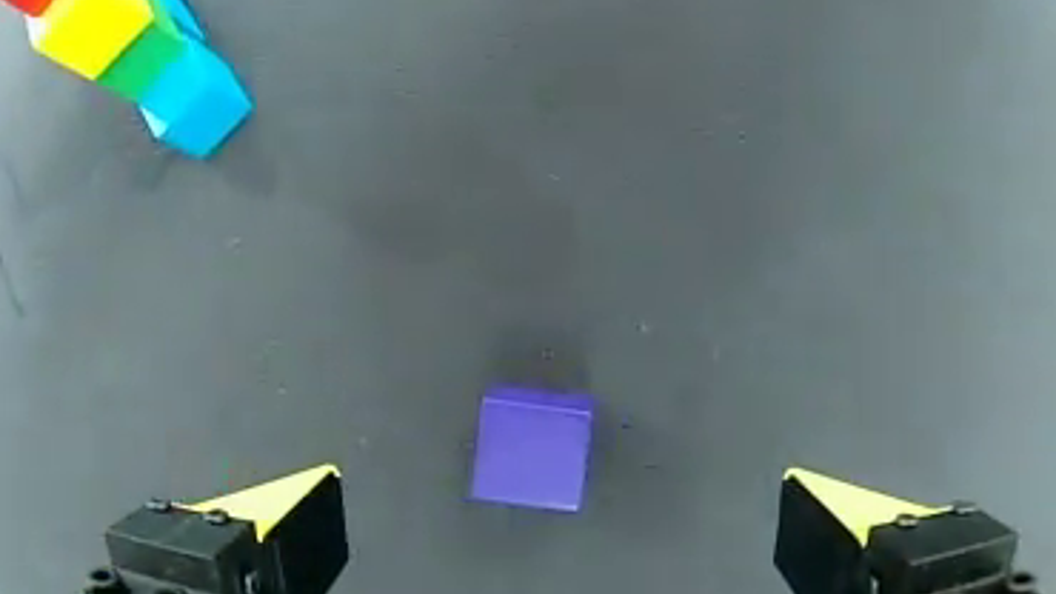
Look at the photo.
Operator: Set the gripper width for the purple cube: how wide is it? (Unit: cm)
Robot: 3.2 centimeters.
Operator: Where along the depth axis is the purple cube, counting from the camera? (Unit: cm)
Robot: 15.8 centimeters.
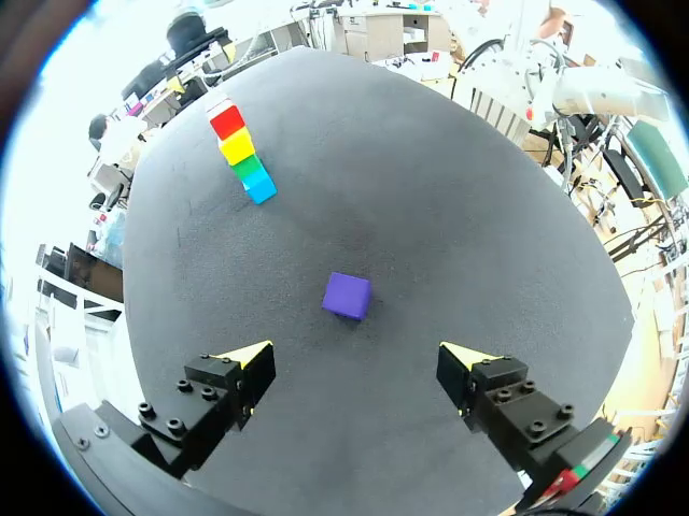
Operator: Where along the depth axis is the purple cube, counting from the camera? (Unit: cm)
Robot: 17.3 centimeters.
